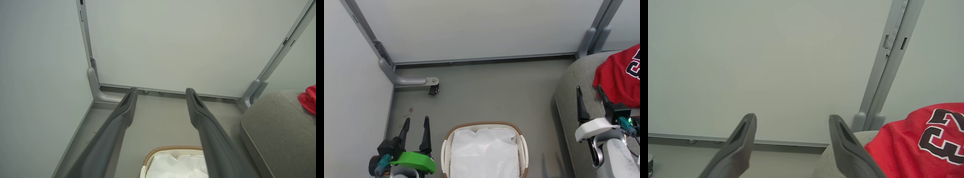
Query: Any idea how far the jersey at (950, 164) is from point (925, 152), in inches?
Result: Roughly 1.1 inches.
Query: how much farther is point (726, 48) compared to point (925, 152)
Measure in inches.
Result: Roughly 11.2 inches.
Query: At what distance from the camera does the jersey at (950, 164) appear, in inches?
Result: Roughly 9.2 inches.
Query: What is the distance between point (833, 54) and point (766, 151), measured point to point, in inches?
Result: Roughly 18.9 inches.
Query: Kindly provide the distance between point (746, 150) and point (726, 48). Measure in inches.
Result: Roughly 20.6 inches.
